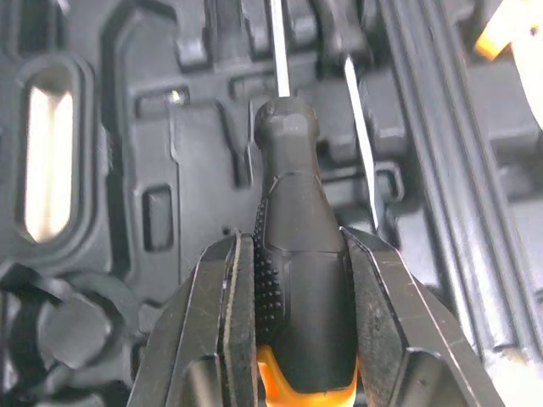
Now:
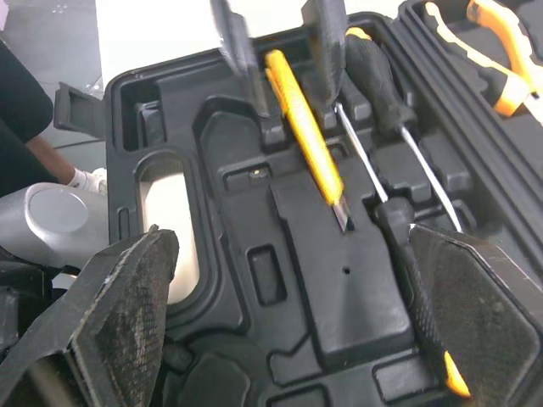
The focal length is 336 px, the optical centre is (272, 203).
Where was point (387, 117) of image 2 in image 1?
[329, 42]
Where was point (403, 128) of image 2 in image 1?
[347, 60]
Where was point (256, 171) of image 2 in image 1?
[175, 94]
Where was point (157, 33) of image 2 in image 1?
out of view
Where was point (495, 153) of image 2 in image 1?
[444, 111]
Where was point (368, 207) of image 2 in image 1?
hidden
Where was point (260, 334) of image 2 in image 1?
[137, 280]
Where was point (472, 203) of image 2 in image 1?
[402, 168]
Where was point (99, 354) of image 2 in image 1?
on the gripper
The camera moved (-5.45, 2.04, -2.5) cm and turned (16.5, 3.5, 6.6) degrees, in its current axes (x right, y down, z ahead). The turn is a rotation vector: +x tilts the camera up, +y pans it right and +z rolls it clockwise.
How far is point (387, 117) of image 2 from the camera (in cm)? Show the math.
In image 1: (329, 42)
Lens distortion: small
With the camera's turn undone = (329, 42) rotated by (-16.5, -3.5, -6.6) degrees = (292, 146)
Disparity in x = 292 - 387 = -95 px
Pixels from centre = 292 - 272 = 20 px
Depth = (focal length * move right - pixels from centre * move ahead) / disparity = (336 * (-5.45) - 20 * (-2.5)) / (-95) = (-1831.2 - (-50)) / (-95) = -1781.2 / (-95) = 18.7 cm
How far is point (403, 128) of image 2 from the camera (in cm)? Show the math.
In image 1: (347, 60)
Lens distortion: small
With the camera's turn undone = (347, 60) rotated by (-16.5, -3.5, -6.6) degrees = (311, 159)
Disparity in x = 311 - 403 = -92 px
Pixels from centre = 311 - 272 = 39 px
Depth = (focal length * move right - pixels from centre * move ahead) / disparity = (336 * (-5.45) - 39 * (-2.5)) / (-92) = (-1831.2 - (-97.5)) / (-92) = -1733.7 / (-92) = 18.8 cm
